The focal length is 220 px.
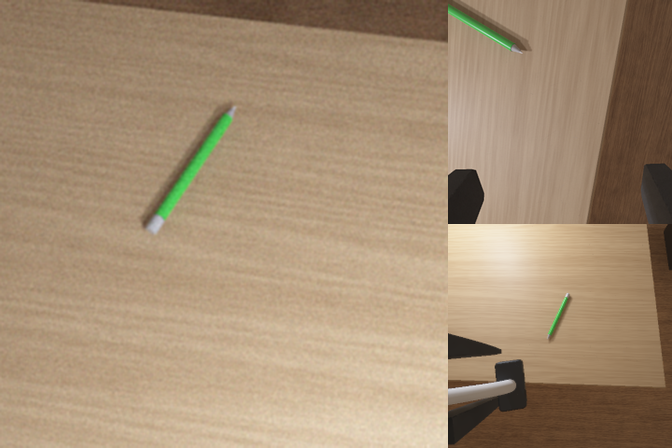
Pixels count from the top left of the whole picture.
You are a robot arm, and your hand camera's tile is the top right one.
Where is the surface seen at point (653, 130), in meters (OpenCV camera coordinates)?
(0.384, 0.078, 0.872)

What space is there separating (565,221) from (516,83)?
193mm

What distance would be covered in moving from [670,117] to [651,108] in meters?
0.08

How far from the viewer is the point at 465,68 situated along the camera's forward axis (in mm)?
301

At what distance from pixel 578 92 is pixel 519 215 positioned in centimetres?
19.3

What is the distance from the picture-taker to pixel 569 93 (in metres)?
0.26

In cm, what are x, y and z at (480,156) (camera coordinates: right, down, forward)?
(-11.1, 6.3, 31.5)

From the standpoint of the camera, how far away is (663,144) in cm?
86.7

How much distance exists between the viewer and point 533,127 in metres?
0.28

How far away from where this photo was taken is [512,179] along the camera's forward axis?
30.6 cm

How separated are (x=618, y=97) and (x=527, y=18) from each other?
0.69 meters

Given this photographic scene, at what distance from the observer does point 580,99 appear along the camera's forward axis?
261mm

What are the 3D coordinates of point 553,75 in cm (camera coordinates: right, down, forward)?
(-0.8, -4.4, 26.6)

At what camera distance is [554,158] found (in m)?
0.28

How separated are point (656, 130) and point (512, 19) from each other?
77.1 centimetres

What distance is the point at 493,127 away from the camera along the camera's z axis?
302mm

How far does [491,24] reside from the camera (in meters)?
0.28
